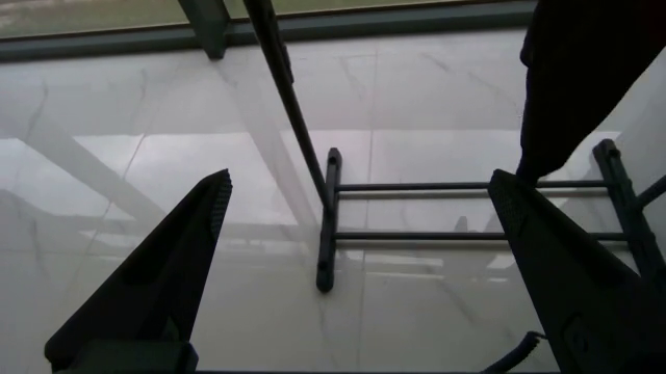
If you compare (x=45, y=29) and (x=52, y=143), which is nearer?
(x=52, y=143)

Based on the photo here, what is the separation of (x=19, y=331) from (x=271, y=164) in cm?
75.4

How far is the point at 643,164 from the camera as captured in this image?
2.833ft

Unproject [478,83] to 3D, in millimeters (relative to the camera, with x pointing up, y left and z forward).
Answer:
(332, -466, 1069)

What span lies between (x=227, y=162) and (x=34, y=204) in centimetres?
61.6

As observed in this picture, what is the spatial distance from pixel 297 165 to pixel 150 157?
48.7 cm

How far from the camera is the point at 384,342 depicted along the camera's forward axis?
72.9cm

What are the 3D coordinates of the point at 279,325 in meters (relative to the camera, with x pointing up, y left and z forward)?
(-0.311, 0.116, 0.771)

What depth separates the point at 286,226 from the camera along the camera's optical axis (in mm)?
900

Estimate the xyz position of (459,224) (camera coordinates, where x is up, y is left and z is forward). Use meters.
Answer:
(-0.090, -0.320, 0.845)

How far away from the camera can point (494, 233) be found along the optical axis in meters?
0.803

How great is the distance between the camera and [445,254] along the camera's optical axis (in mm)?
813

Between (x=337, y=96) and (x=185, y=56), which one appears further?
(x=185, y=56)

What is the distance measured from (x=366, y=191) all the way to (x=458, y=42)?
66.8 cm

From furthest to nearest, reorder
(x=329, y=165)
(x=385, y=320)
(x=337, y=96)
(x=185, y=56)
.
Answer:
(x=185, y=56)
(x=337, y=96)
(x=329, y=165)
(x=385, y=320)

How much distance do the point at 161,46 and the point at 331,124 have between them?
0.825 metres

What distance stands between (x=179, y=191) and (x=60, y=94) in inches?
30.56

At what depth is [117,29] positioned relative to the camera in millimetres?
1383

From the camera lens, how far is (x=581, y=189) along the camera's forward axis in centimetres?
84.7

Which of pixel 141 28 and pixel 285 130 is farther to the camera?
pixel 141 28

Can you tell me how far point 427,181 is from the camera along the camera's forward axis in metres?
0.921

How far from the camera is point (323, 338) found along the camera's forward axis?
0.748 meters

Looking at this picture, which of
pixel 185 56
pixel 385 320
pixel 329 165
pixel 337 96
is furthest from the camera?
pixel 185 56
